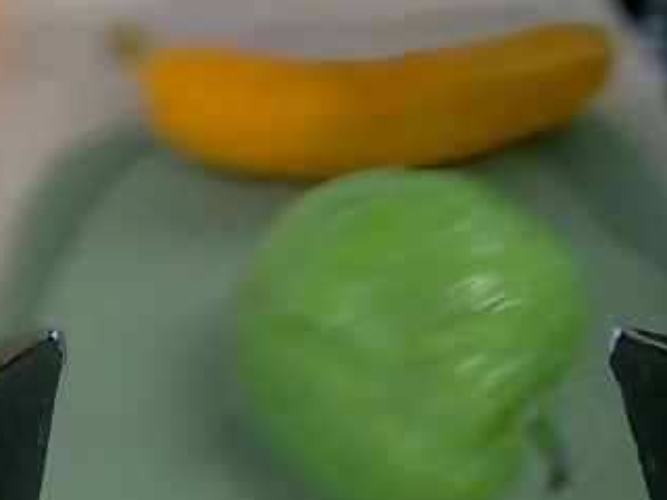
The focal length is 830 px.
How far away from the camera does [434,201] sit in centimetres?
16.9

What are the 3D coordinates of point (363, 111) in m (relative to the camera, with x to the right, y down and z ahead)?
(0.008, -0.039, 0.242)

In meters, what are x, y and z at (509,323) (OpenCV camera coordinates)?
(0.032, 0.014, 0.153)

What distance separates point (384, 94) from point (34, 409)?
0.17 metres

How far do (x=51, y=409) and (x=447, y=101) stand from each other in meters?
0.17

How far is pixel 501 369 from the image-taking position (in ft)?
0.49

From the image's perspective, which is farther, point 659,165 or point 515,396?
point 659,165

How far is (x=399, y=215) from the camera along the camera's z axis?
0.17 metres

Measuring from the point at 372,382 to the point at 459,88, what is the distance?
12.6cm

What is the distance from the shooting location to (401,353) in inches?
5.81

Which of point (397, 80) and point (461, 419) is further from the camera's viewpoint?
point (397, 80)

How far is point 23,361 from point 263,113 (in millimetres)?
166

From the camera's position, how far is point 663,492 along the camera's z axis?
0.310 ft

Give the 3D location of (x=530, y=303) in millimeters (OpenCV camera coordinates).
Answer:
(36, 10, 156)

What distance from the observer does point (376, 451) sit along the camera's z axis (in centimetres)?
14.4

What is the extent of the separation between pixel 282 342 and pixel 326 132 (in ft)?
0.35

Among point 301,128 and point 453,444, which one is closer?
point 453,444

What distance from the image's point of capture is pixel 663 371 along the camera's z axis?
0.317ft

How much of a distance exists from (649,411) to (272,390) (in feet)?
0.24

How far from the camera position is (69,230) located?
0.25 meters

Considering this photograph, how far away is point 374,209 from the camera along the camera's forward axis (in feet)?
0.55
